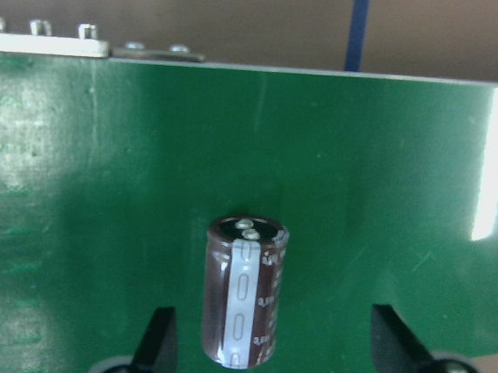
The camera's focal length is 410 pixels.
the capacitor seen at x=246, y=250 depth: 14.6cm
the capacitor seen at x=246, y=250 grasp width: 2.9cm
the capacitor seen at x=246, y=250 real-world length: 6.0cm
